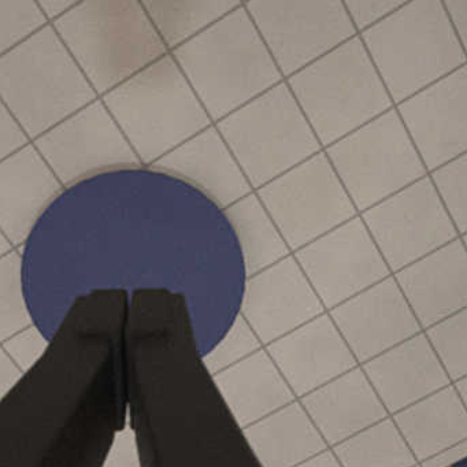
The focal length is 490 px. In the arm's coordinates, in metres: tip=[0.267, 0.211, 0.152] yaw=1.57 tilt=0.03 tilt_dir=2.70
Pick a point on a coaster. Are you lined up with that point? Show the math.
Coaster: pixel (134, 251)
Spot straight below the gripper: (147, 221)
Offset right in the picture ≈ -0.005 m
Offset up in the picture ≈ -0.012 m
Picture right, in the arm's axes = (cos(yaw), sin(yaw)) = (cos(1.57), sin(1.57)) = (0.001, 1.000)
Picture up, in the arm's axes = (-sin(yaw), cos(yaw)) = (-1.000, 0.001)
Move = offset right * picture right + offset up * picture up = -0.005 * (0.001, 1.000) + (-0.012) * (-1.000, 0.001) = (0.012, -0.005) m
Goal = tip + move = (0.267, 0.211) + (0.012, -0.005) = (0.279, 0.206) m
Length of the move = sqrt(0.012^2 + (-0.005)^2) = 0.013 m
Lined up (within 0.02 m)? 0.013 < 0.02, so yes
